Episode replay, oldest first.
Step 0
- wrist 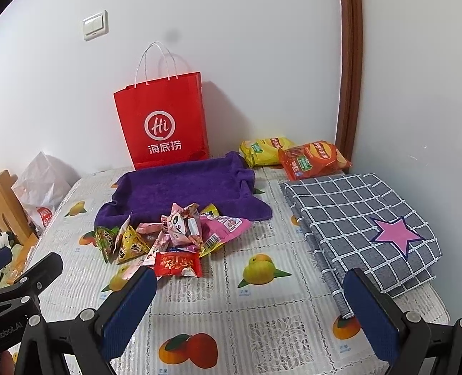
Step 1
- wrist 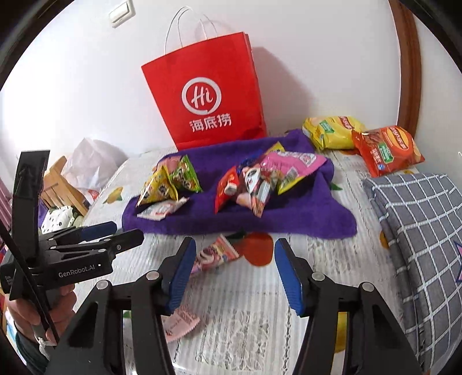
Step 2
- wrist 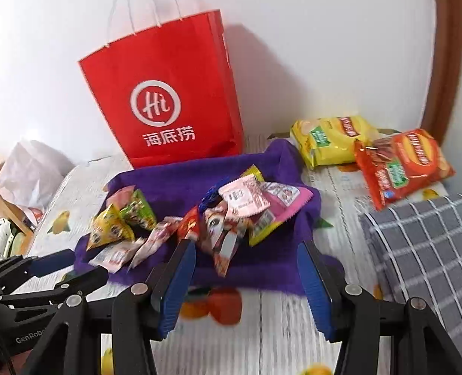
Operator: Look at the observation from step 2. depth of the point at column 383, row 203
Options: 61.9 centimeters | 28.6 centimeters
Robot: 28.6 centimeters
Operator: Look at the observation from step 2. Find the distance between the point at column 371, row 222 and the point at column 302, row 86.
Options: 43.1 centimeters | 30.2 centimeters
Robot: 30.2 centimeters
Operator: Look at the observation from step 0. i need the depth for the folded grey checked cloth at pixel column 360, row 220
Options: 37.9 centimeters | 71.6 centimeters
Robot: 37.9 centimeters
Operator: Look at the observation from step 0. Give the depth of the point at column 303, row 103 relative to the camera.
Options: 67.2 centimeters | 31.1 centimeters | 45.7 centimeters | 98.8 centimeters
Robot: 67.2 centimeters
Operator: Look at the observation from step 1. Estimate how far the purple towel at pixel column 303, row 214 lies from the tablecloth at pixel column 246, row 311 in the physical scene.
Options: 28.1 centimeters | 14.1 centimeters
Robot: 14.1 centimeters
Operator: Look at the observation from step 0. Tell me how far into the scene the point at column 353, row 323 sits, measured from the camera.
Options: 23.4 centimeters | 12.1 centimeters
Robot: 23.4 centimeters
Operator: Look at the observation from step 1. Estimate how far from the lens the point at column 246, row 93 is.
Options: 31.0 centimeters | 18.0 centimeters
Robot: 31.0 centimeters
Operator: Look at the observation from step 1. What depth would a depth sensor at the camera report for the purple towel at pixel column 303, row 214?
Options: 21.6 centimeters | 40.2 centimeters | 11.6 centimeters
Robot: 21.6 centimeters
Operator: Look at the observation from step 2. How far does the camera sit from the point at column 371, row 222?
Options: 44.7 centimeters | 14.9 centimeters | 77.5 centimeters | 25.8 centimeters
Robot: 25.8 centimeters
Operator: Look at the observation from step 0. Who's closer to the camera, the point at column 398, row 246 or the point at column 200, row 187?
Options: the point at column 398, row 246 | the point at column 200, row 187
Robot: the point at column 398, row 246
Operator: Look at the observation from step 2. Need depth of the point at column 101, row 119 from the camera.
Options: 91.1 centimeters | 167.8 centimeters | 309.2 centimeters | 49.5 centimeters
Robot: 49.5 centimeters
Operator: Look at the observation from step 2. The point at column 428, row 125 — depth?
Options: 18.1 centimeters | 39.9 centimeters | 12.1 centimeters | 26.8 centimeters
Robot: 39.9 centimeters
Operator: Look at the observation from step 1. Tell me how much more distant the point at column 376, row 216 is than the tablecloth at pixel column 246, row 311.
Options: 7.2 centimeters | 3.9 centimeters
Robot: 3.9 centimeters
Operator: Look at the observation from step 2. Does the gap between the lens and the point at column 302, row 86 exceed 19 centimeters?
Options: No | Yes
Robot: Yes
